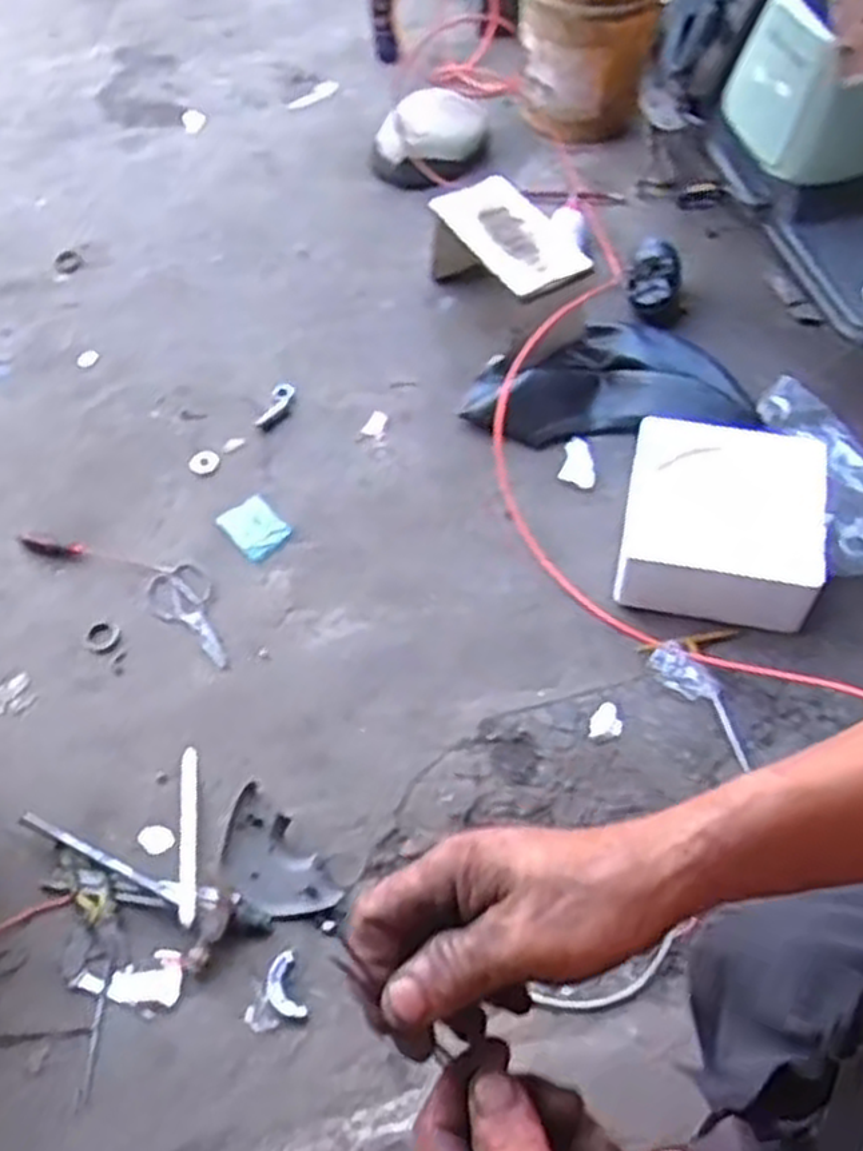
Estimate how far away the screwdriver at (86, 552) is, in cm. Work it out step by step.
Edge pixels: (18, 541), (173, 570)
Real size across the view ≈ 27.5 cm
Size in pixels = sqrt((173 - 18)^2 + (570 - 541)^2) = 158 px
Focal length ≈ 1000 px
Depth = focal length * real size / size in pixels = 1000 * 27.5 / 158 = 174.1 cm
